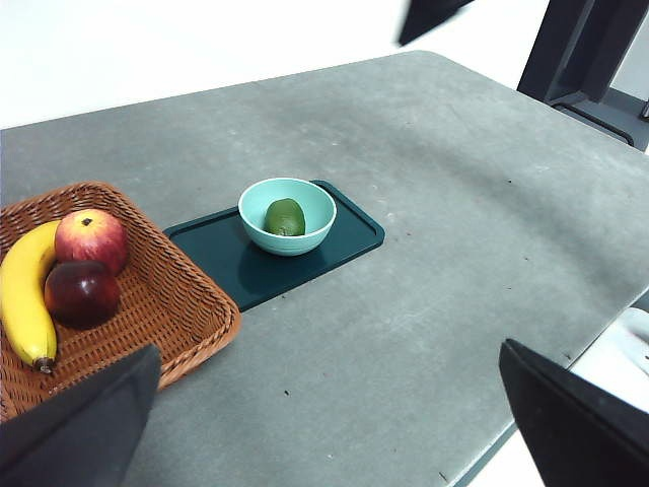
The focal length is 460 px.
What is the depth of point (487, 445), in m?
0.43
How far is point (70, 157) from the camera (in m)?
0.67
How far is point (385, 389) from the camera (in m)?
0.46
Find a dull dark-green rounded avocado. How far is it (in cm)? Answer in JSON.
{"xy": [285, 215], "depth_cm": 57.0}
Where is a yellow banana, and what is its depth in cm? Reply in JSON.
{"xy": [25, 294], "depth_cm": 42.8}
